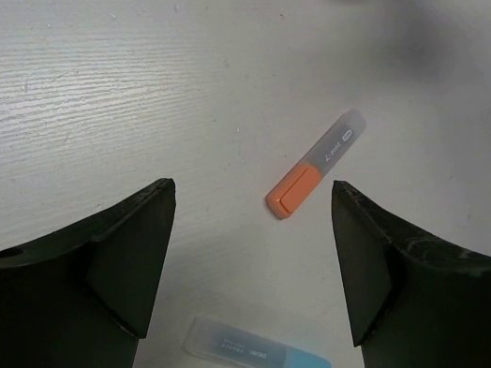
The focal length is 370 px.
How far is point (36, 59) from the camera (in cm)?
21.9
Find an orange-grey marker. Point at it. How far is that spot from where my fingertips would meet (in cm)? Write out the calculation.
Where the fingertips would meet: at (251, 188), depth ~ 14.9 cm
Orange-grey marker: at (305, 175), depth ~ 28.9 cm
Forward = object depth - fingertip depth = 28.9 - 14.9 = 14.0 cm
Right of the fingertips ~ 3.8 cm
Down from the fingertips ~ 0.6 cm
Total distance = sqrt(forward**2 + right**2 + down**2) = sqrt(14.0**2 + 3.8**2 + 0.6**2) = 14.5 cm
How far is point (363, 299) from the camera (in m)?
0.10
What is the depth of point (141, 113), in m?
0.25
